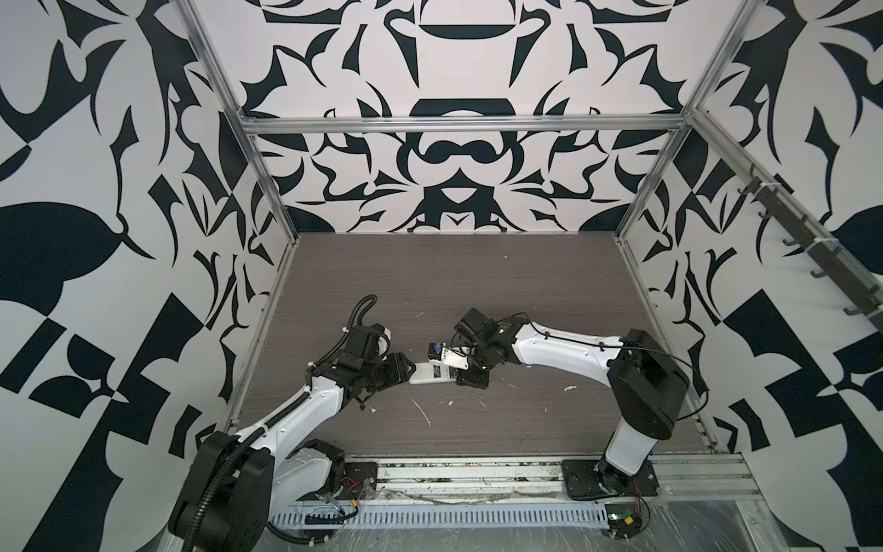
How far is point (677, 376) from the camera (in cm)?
50.0
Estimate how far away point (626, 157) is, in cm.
104.7
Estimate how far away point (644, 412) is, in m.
0.47
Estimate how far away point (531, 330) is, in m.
0.62
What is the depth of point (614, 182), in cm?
111.4
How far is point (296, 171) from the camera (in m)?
1.08
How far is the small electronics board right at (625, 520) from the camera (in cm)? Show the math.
Opposite edges: (607, 520), (643, 520)
Physical span ≈ 7.6 cm
Span in pixels = 643 - 607 = 36 px
Focal length ≈ 350 px
Depth = focal length × physical span / span in pixels = 350 × 7.6 / 36 = 73.9 cm
